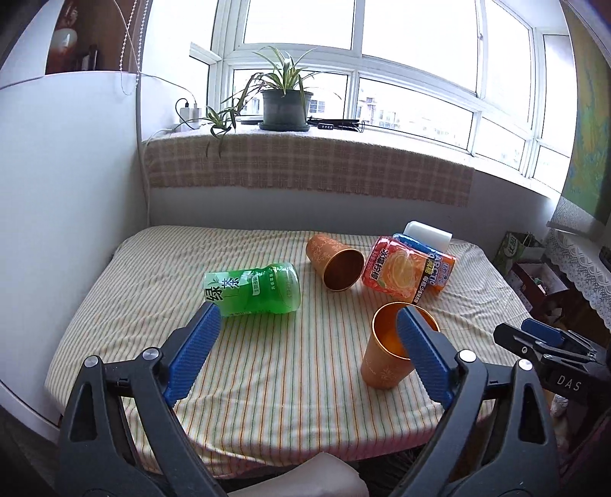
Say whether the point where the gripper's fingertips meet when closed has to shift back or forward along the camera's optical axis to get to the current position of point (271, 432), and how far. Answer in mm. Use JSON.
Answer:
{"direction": "forward", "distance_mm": 38}

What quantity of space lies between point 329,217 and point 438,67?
133.6cm

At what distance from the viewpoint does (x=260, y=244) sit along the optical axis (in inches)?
17.69

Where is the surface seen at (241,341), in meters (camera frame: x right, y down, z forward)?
(-0.079, 0.122, 0.261)

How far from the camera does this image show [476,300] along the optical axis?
13.27 inches

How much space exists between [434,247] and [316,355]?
0.945 feet

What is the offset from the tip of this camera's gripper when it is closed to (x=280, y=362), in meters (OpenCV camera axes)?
(-0.029, 0.103, 0.112)

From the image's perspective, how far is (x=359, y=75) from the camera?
101.9cm

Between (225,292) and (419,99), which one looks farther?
(419,99)

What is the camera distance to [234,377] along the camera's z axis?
0.218m

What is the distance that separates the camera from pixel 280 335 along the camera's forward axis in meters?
0.277

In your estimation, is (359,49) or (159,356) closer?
(159,356)

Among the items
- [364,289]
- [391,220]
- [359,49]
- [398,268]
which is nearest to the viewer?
[398,268]

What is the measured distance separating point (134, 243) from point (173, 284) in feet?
0.640

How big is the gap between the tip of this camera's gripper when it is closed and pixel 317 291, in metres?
0.227

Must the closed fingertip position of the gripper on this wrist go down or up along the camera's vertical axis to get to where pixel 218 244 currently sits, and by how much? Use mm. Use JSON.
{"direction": "up", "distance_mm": 31}

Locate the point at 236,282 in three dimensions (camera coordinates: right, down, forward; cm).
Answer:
(-8.4, 4.9, 27.4)

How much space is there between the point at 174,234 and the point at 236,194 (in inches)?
7.22

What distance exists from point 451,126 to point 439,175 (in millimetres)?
1030

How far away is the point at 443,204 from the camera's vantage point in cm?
59.2

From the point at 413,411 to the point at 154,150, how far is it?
28.38 inches

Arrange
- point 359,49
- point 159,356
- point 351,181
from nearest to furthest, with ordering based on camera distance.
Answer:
1. point 159,356
2. point 351,181
3. point 359,49

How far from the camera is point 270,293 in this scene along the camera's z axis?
0.273m

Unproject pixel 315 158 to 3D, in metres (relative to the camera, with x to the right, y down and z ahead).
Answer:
(0.021, -0.195, 0.527)

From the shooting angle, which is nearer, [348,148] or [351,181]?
[348,148]

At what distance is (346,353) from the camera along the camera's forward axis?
0.261 meters

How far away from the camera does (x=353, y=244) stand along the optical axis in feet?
1.578
